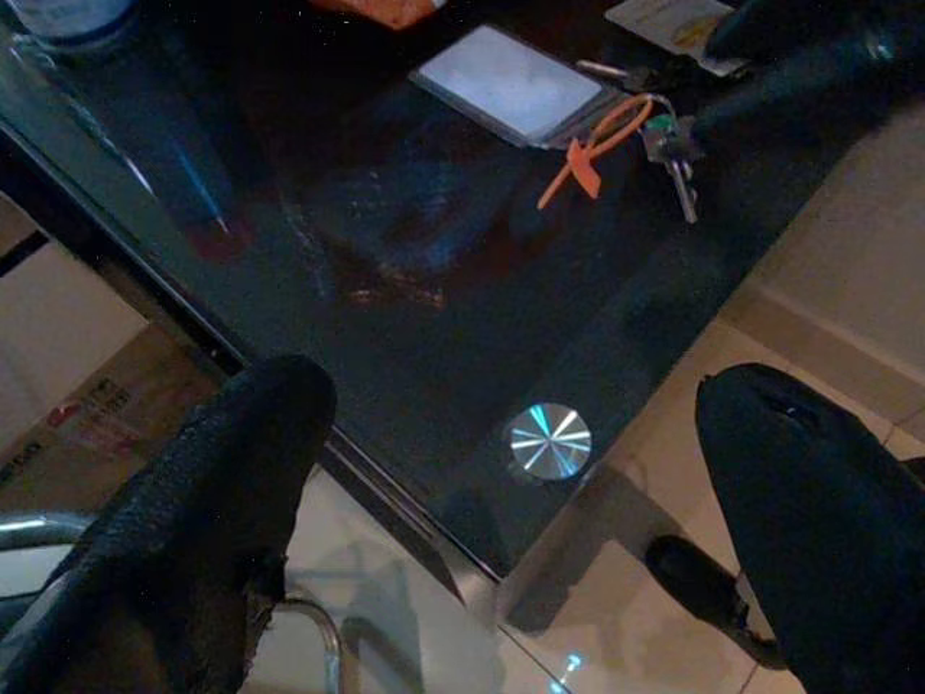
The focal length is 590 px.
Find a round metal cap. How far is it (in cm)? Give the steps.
Location: (551, 437)
Opposite edges: (509, 441), (591, 441)
Size in pixels = 591 − 509 = 82 px
True size ≈ 2.9 cm
Distance from the camera = focal length × true size ÷ size in pixels = 590 × 2.9 ÷ 82 = 20.9 cm
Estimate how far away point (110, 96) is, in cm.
30.8
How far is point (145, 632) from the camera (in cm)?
5.5
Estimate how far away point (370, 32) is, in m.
0.316
